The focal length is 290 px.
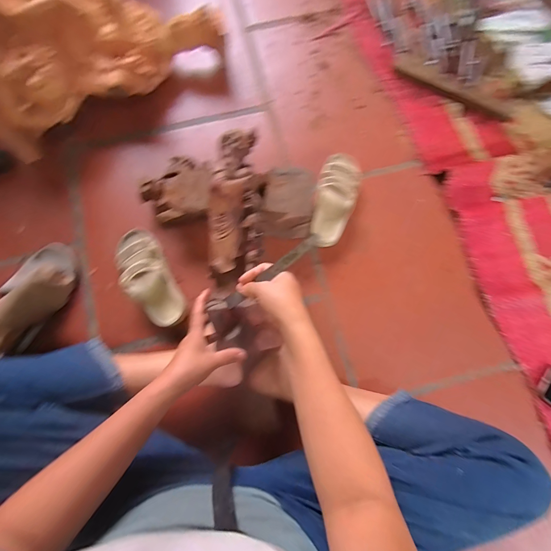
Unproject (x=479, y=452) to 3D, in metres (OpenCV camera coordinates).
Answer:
(0.266, 0.231, 0.376)

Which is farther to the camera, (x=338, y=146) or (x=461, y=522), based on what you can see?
(x=338, y=146)

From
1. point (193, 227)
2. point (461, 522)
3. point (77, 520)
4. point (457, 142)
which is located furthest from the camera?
point (457, 142)

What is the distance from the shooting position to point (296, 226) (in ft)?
1.973

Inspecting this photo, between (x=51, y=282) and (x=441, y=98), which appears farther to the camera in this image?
(x=441, y=98)

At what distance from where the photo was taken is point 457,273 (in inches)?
25.91

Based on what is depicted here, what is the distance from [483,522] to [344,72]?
942 millimetres

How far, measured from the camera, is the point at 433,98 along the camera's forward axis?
29.69 inches

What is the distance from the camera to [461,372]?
0.637m

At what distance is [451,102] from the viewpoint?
29.65 inches

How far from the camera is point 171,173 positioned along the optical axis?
0.628 meters

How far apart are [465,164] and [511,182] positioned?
121 mm

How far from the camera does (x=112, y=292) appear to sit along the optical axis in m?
0.630

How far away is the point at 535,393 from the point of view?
1.986 feet

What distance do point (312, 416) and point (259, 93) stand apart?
2.631 ft

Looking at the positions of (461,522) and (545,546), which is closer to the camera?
(461,522)

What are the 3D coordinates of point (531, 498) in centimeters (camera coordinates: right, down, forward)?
(31.6, 27.6, 35.6)

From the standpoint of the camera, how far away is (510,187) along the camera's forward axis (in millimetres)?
705

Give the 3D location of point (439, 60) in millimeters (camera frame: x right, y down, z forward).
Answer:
(436, -572, 768)

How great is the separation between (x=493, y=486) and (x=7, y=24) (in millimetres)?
1116

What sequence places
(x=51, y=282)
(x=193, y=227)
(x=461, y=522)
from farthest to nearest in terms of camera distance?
(x=193, y=227) > (x=51, y=282) > (x=461, y=522)

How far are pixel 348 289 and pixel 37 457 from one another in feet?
1.956

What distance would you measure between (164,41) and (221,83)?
0.163 m
